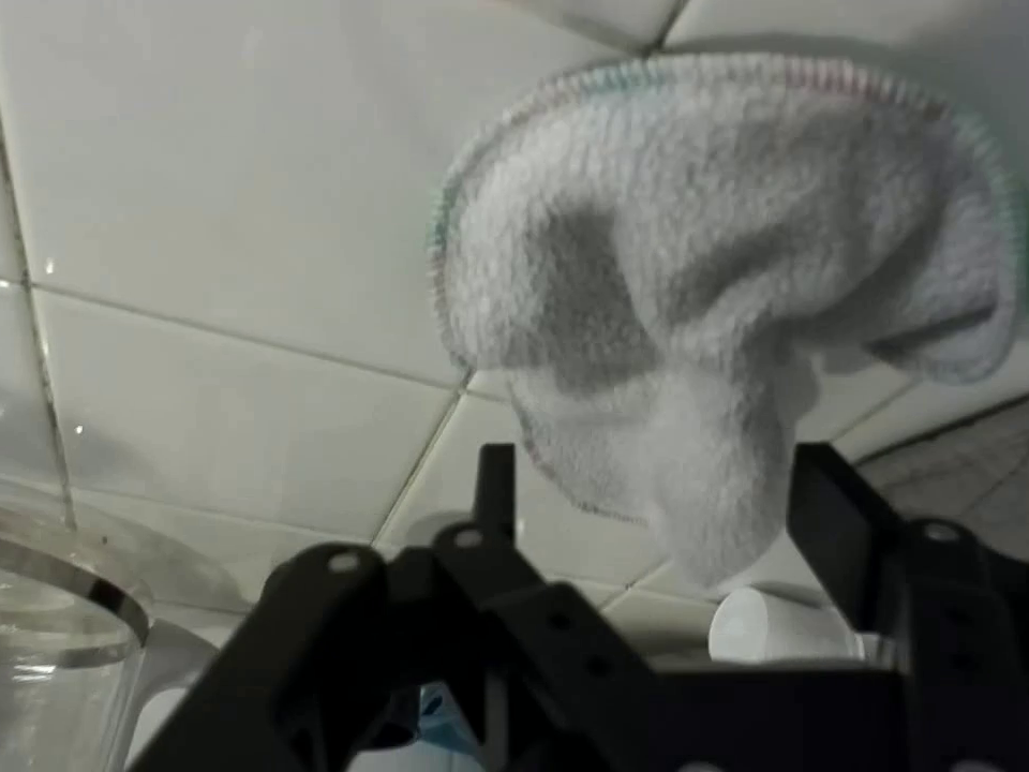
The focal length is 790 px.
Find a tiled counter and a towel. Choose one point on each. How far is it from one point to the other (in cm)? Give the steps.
Tiled counter: pixel (233, 418), depth: about 23.8 cm
Towel: pixel (726, 216), depth: about 13.9 cm
Offset in the image plane: about 12.9 cm
Depth offset = 23.8 - 13.9 = 9.9 cm
Straight-line distance = sqrt(offset in the image plane^2 + depth offset^2) = sqrt(12.9^2 + 9.9^2) = 16.3 cm
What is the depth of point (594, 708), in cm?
8.0
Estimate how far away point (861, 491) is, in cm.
13.9
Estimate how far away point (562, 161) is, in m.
0.142
